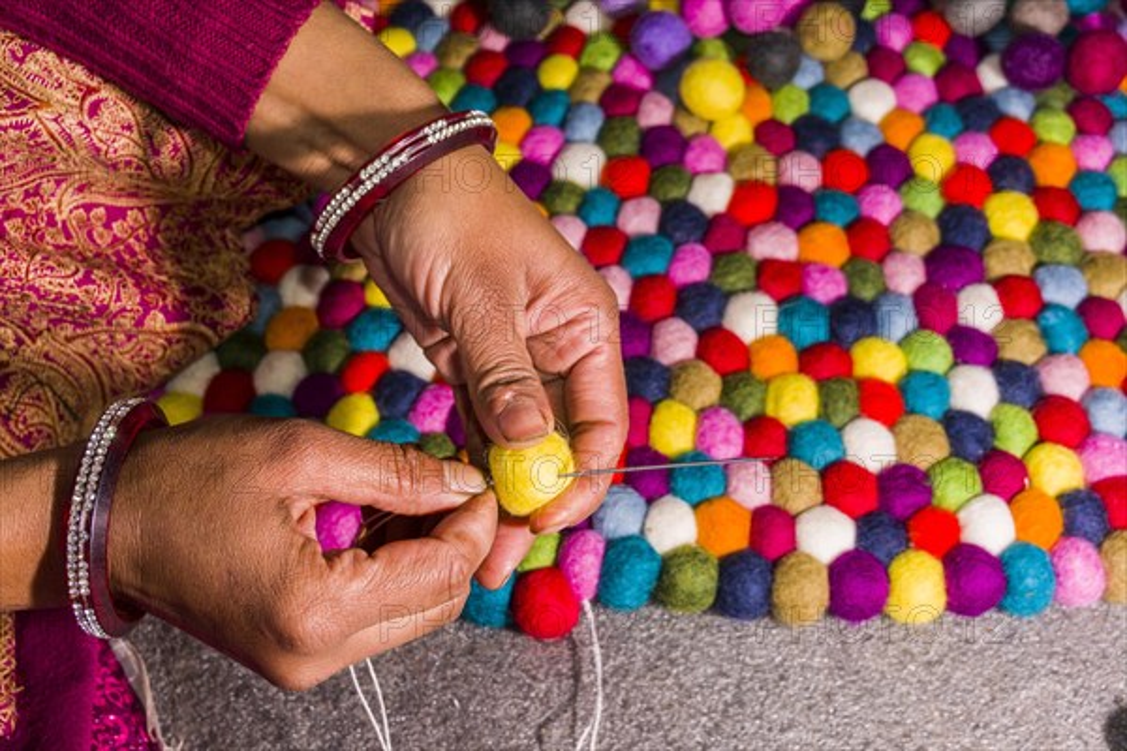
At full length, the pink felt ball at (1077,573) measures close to 1 inch.
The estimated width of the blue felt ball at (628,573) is 1 inch.
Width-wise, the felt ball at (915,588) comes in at 1 inch.
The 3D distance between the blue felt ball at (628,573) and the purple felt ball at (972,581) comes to 4 inches.
